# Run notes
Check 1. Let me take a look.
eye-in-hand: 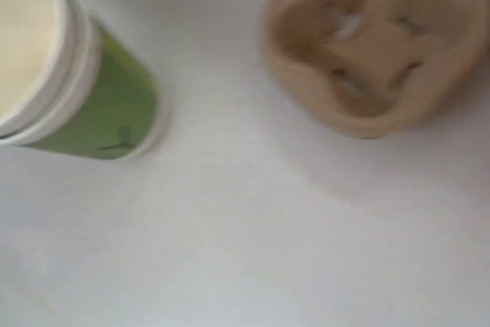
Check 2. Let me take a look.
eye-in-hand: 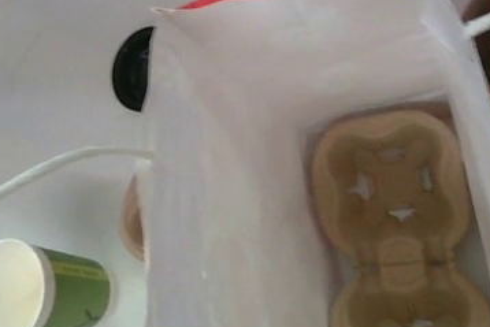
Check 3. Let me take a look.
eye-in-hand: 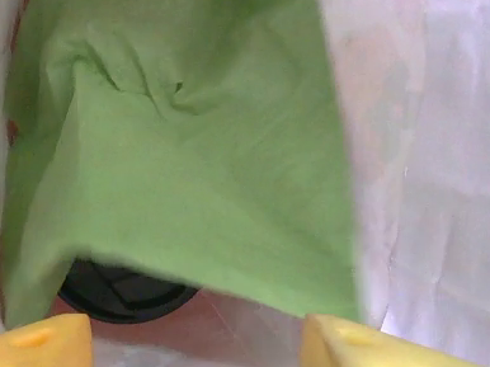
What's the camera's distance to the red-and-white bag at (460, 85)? Close to 132 millimetres.
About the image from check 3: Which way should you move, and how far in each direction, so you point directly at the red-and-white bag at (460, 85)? Roughly 70 millimetres right and 31 millimetres up.
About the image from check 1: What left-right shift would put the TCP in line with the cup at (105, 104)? For the cup at (105, 104): 69 millimetres left.
